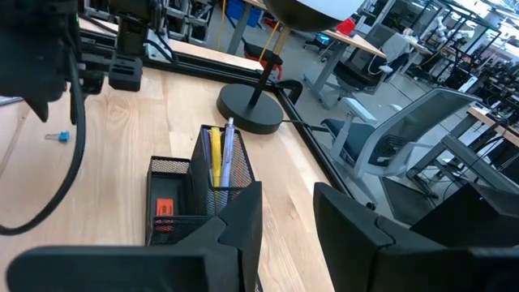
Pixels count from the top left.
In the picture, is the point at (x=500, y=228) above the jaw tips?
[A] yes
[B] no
[B]
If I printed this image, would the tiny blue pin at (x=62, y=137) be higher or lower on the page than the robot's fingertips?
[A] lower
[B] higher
[B]
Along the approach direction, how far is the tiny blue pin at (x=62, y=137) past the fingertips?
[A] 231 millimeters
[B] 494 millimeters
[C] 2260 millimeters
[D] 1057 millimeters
[A]
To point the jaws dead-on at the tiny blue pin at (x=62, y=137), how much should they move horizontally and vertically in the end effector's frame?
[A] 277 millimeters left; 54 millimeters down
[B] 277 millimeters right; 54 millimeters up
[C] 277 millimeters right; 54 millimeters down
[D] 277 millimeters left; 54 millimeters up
[A]
